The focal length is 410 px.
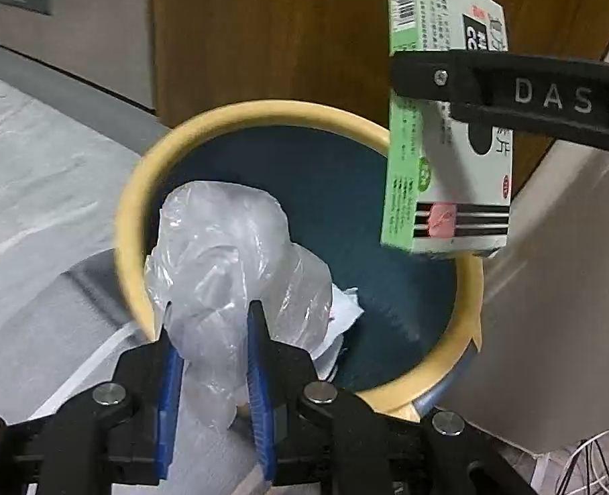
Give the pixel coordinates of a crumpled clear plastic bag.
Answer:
(235, 271)

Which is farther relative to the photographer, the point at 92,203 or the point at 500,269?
the point at 92,203

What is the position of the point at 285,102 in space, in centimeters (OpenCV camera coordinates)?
(-1.3, -12.3, 34.0)

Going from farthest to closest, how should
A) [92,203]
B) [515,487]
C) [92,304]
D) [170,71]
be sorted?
[92,203] → [170,71] → [92,304] → [515,487]

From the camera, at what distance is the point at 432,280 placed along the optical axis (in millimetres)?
336

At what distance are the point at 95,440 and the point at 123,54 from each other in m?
0.53

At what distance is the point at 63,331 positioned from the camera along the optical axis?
223 mm

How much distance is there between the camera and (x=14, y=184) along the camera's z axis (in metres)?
0.53

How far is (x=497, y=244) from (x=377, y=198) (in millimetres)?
196

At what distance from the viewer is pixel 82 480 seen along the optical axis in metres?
0.05

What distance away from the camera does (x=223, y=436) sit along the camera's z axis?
21.5cm

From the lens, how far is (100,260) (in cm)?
27.2

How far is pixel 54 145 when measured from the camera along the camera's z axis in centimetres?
59.4

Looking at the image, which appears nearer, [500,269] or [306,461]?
[306,461]

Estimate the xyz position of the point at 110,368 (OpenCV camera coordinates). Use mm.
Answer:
(-112, 75, 219)

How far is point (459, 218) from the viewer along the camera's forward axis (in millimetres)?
174

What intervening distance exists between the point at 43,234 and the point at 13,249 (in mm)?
51

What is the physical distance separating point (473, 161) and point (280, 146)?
219 millimetres

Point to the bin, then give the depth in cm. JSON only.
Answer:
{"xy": [142, 172], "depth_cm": 26.6}
